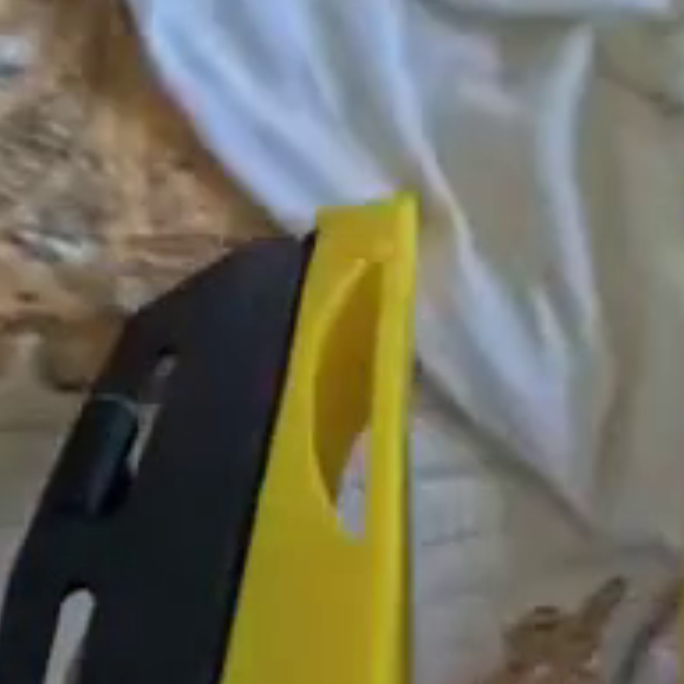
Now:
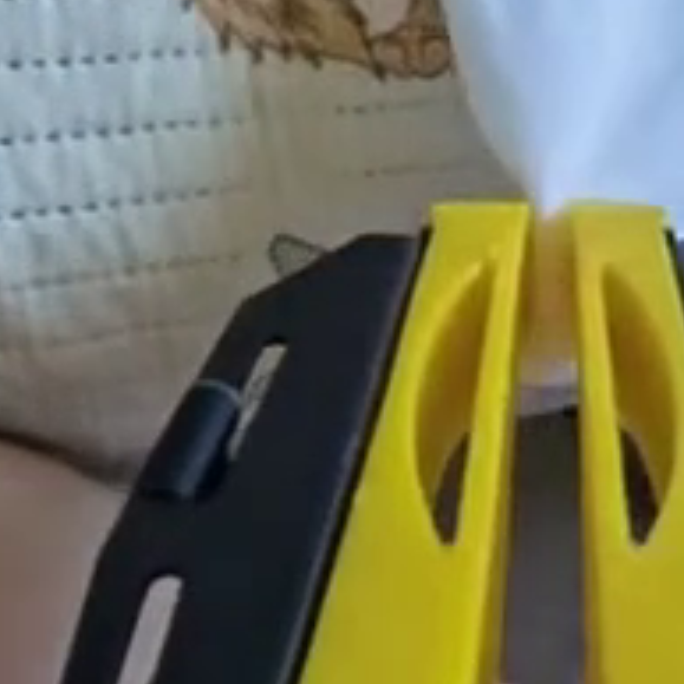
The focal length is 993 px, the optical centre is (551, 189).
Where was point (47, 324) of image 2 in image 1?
out of view
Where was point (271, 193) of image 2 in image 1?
out of view
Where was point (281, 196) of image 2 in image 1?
out of view
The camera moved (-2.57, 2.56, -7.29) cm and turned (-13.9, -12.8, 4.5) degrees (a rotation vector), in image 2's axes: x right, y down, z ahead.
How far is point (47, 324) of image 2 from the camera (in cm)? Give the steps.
Same point in image 1: out of view, so can't triangulate
Estimated depth ≈ 17.1 cm
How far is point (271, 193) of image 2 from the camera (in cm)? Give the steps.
Same point in image 1: out of view, so can't triangulate
Estimated depth ≈ 19.1 cm
